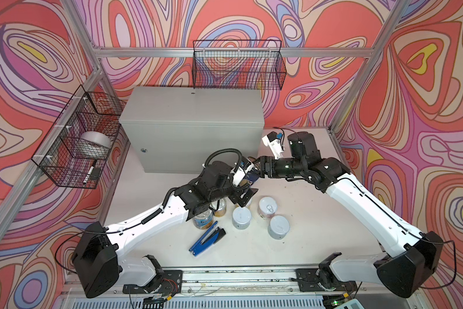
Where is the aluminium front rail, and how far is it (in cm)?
(208, 291), 73.4 cm
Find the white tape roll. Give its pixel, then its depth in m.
(91, 143), 0.698 m
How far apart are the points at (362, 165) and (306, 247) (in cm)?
50.7
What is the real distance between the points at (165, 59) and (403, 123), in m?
0.999
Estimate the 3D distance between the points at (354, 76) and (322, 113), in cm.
24.4
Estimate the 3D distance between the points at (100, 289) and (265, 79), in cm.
100.9
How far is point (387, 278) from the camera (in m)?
0.447
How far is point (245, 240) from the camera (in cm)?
84.5
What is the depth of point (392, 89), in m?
0.853
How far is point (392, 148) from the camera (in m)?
0.842
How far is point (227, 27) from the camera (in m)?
0.881
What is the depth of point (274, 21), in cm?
87.2
